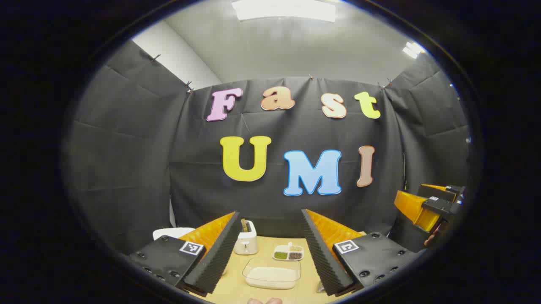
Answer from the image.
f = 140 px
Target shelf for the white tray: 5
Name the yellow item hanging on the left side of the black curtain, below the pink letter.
A letter U
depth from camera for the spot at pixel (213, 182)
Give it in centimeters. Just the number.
87.1
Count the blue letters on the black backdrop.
One
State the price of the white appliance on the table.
The photo can't show what the white appliance cost.
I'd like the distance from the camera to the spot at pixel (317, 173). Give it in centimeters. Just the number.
81.8
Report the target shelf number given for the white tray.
Shelf 5
